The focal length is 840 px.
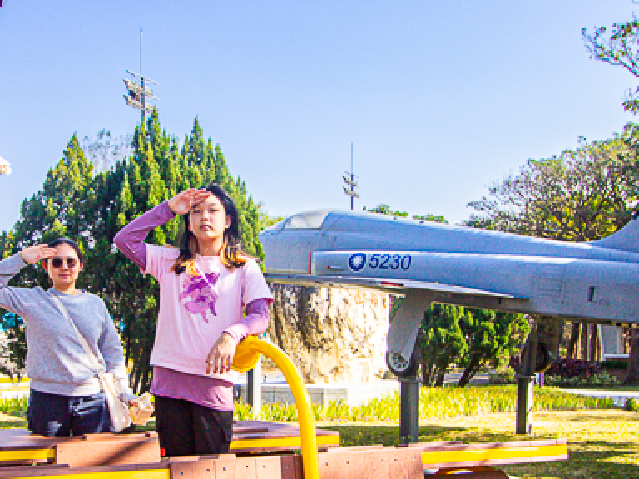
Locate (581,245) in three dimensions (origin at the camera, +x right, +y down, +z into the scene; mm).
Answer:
(3803, 150, 12890)

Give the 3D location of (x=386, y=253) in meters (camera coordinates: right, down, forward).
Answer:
(1.00, 0.27, 13.23)

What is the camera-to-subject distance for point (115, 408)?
5283 millimetres

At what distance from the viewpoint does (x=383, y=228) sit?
13847 millimetres

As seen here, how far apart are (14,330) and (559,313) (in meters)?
14.3

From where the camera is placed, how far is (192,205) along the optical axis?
370cm

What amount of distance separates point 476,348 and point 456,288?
54.6 ft

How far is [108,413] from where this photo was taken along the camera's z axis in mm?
5278

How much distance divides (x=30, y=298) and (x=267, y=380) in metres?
15.5

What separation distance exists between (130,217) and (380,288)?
855cm

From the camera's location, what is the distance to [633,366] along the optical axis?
3595cm

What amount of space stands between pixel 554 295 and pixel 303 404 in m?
10.2

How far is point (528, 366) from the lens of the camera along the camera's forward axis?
1049 cm

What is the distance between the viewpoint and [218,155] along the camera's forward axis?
77.0ft

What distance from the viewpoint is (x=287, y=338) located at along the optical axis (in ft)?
68.2

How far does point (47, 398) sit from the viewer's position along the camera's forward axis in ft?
17.0

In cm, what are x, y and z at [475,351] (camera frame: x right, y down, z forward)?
(510, 383, 2831)
